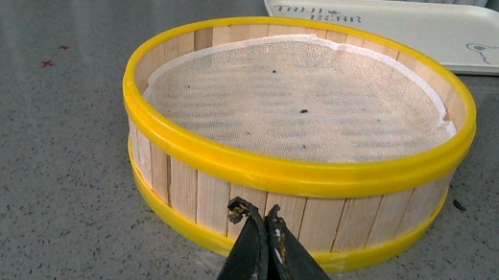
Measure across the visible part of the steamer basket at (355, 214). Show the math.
Real span: about 16.9 cm
Edges: (129, 116), (456, 166)
Span in the image = sqrt((456 - 129)^2 + (166 - 116)^2) = 331 px
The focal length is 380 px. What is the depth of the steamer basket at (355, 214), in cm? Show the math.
Depth = focal length * real span / span in the image = 380 * 16.9 / 331 = 19.4 cm
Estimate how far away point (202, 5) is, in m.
0.631
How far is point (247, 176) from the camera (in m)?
0.169
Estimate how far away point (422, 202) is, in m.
0.193
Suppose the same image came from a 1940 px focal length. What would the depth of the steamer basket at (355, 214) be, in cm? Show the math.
Depth = focal length * real span / span in the image = 1940 * 16.9 / 331 = 99.1 cm
